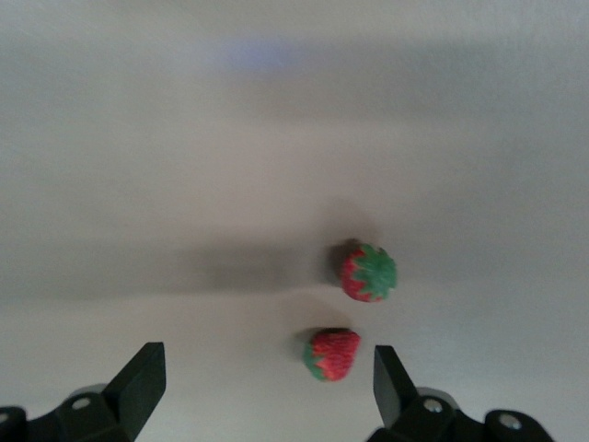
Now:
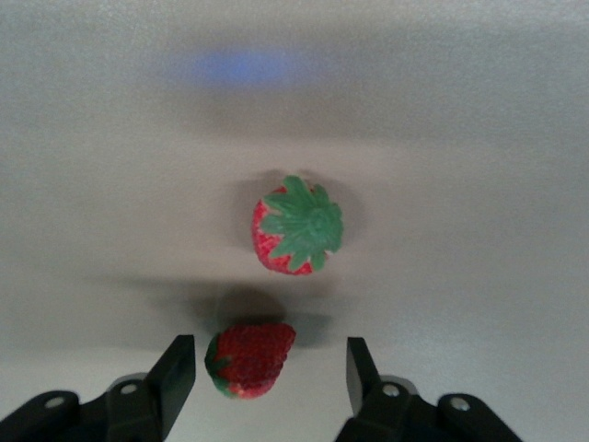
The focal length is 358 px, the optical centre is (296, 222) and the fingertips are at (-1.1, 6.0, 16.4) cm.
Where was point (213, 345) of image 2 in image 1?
[310, 348]
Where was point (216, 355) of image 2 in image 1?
[314, 353]
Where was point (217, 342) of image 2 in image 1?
[313, 344]
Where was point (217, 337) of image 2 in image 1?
[312, 342]
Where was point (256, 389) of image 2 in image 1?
[339, 375]
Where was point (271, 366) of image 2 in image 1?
[352, 361]
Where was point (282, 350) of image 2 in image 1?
[356, 350]
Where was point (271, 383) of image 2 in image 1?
[348, 371]
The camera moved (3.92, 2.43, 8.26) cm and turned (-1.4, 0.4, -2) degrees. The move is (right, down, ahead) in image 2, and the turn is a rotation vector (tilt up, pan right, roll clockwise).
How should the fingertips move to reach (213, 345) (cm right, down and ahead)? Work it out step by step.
Match in image 1: (310, 348)
Lens distortion: small
Without the rotation = (310, 348) rotated by (1.4, -0.4, 2) degrees = (303, 339)
Shift in x = 303 - 213 = 90 px
Pixels from centre = 303 - 296 = 7 px
Depth = (focal length * move right - pixels from centre * move ahead) / shift = (358 * 3.92 - 7 * 8.26) / 90 = (1403.36 - 57.82) / 90 = 1345.54 / 90 = 15.0 cm
Right of the camera = (x - centre x) * depth / focal length = (213 - 296) * 15.0 / 358 = -3.5 cm
Down from the camera = (y - centre y) * depth / focal length = (345 - 222) * 15.0 / 358 = 5.2 cm
From the fingertips = (right, down, depth) - fingertips = (-3.5, 5.2, 15.0) - (-1.1, 6.0, 16.4) = (-2.4, -0.8, -1.4) cm
Is that point where the fingertips would close? maybe
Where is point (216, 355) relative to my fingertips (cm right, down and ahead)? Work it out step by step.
Match in image 1: (314, 353)
Lens distortion: small
Without the rotation = (314, 353) rotated by (1.4, -0.4, 2) degrees = (307, 344)
Shift in x = 307 - 216 = 91 px
Pixels from centre = 307 - 296 = 11 px
Depth = (focal length * move right - pixels from centre * move ahead) / shift = (358 * 3.92 - 11 * 8.26) / 91 = (1403.36 - 90.86) / 91 = 1312.5 / 91 = 14.4 cm
Right of the camera = (x - centre x) * depth / focal length = (216 - 296) * 14.4 / 358 = -3.2 cm
Down from the camera = (y - centre y) * depth / focal length = (355 - 222) * 14.4 / 358 = 5.3 cm
From the fingertips = (right, down, depth) - fingertips = (-3.2, 5.3, 14.4) - (-1.1, 6.0, 16.4) = (-2.1, -0.7, -2.0) cm
Is that point where the fingertips would close? maybe
